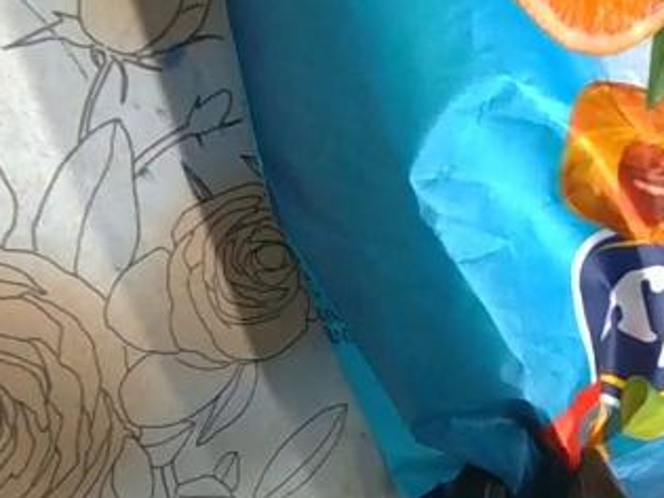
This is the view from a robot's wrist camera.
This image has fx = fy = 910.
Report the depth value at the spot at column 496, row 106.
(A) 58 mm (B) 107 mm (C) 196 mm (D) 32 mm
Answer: (B) 107 mm
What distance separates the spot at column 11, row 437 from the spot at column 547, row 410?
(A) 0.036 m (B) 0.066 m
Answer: (B) 0.066 m
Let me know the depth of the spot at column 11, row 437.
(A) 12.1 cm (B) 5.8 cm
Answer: (A) 12.1 cm
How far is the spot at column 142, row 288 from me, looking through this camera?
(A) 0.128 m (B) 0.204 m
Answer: (A) 0.128 m
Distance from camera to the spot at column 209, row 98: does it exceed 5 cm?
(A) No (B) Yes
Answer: (B) Yes
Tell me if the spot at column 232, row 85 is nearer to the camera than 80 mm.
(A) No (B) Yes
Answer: (A) No
